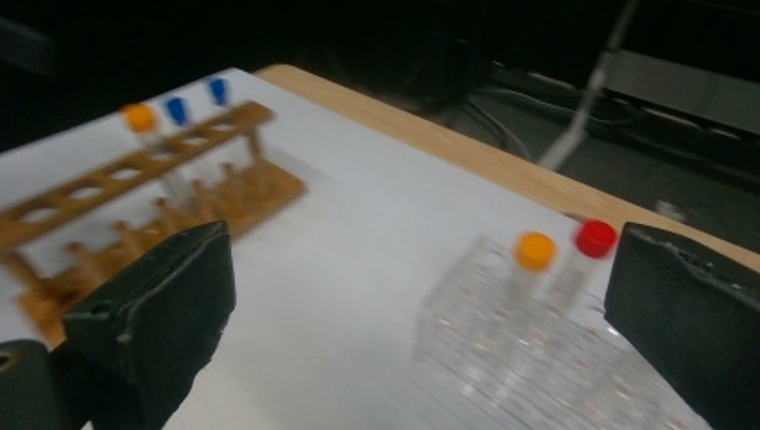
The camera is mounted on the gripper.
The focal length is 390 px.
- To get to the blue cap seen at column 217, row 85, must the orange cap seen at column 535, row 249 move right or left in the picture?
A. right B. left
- B
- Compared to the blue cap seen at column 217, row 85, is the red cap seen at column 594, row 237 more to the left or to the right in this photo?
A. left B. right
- B
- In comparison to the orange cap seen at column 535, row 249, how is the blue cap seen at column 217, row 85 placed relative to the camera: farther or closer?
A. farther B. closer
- A
